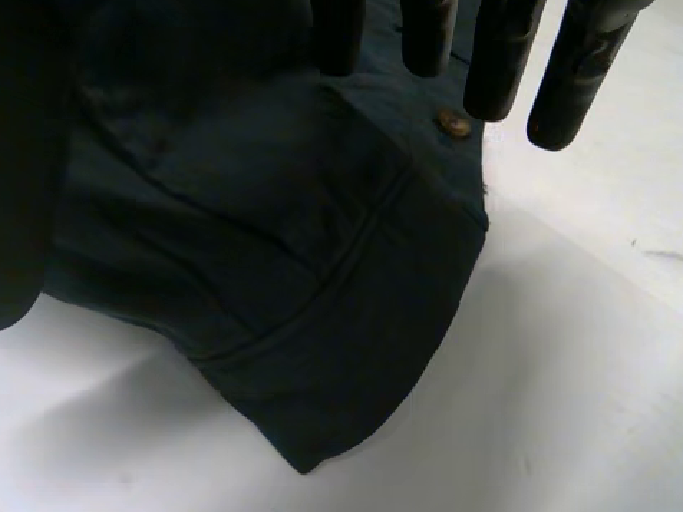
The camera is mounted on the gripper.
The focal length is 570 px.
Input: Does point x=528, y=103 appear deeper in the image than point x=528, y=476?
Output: yes
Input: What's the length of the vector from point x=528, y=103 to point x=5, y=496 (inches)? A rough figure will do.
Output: 12
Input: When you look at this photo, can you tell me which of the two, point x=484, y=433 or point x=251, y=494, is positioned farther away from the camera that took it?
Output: point x=484, y=433
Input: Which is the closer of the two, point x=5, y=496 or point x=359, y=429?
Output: point x=5, y=496
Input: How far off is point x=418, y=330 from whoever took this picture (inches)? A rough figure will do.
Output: 6
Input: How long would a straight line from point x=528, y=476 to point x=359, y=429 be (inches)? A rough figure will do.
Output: 2
